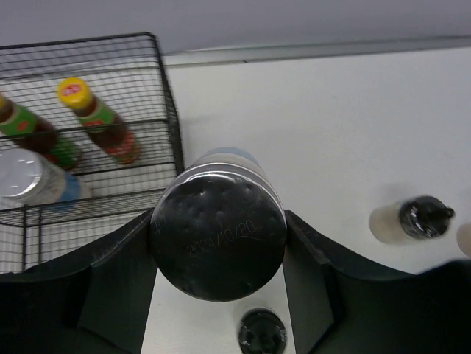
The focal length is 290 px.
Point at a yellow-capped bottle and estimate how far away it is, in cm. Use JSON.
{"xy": [112, 136], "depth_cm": 36.8}
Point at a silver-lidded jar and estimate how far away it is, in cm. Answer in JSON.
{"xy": [218, 224], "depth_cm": 11.5}
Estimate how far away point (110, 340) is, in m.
0.087
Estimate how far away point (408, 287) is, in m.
0.043
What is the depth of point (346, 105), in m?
0.569
